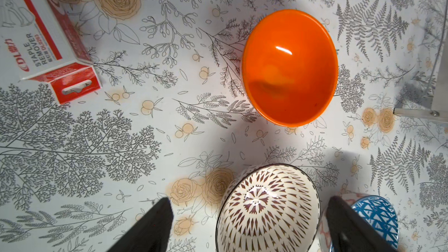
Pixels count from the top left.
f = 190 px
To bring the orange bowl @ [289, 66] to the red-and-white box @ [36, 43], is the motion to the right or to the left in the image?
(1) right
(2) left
(2)
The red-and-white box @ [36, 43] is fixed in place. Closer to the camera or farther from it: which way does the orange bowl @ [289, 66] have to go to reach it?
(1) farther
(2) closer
(2)
